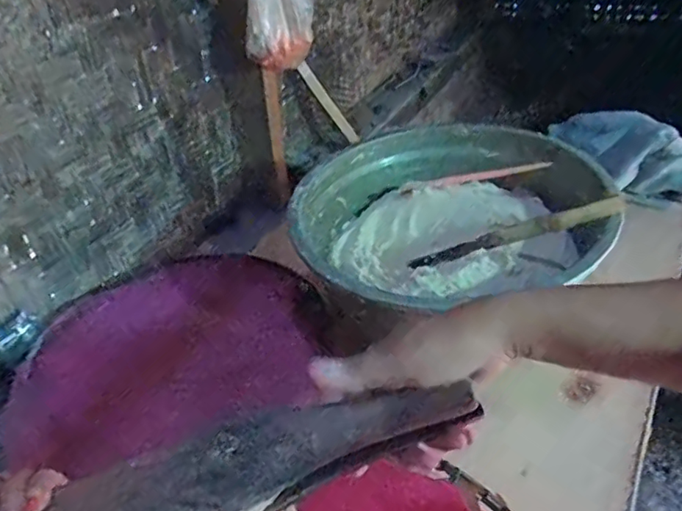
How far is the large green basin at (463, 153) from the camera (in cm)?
80.7
